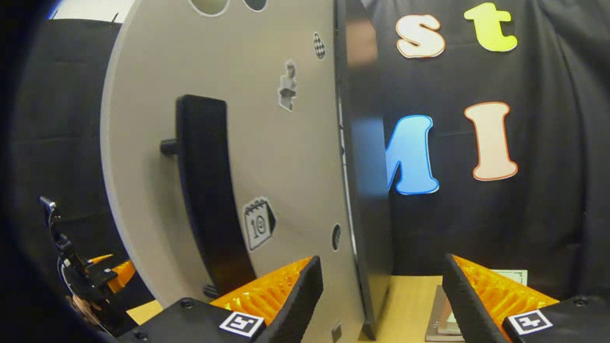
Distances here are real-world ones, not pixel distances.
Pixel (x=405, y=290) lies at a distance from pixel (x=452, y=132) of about 23 inches.
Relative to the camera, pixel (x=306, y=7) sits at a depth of 11 inches.
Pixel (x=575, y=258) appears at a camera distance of 15 inches.
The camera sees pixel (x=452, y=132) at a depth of 26 inches.
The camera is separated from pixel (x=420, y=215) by 28 inches.
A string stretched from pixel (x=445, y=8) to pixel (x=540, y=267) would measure 47 inches.
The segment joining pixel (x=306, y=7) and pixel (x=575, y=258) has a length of 41 inches.
